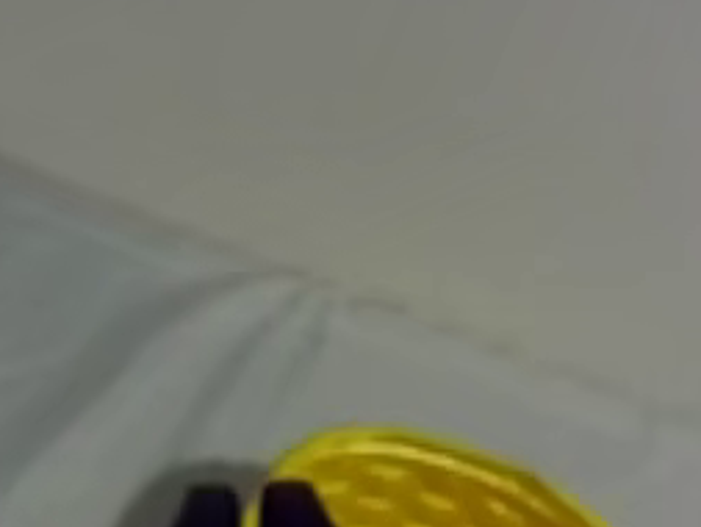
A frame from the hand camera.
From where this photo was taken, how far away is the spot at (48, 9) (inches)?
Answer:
23 in.
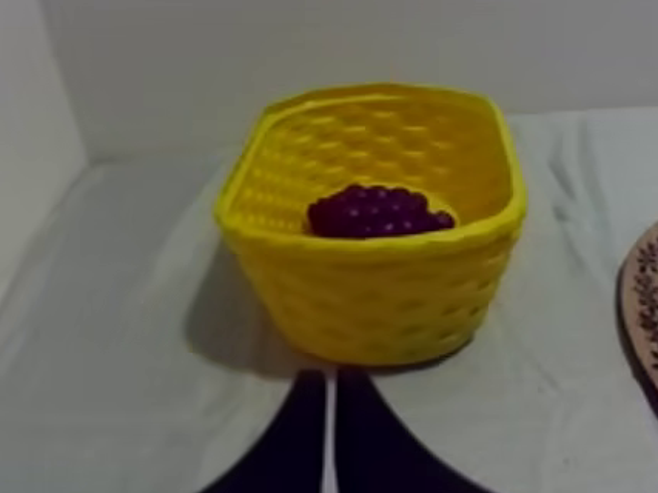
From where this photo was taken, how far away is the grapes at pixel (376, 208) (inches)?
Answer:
17 in.
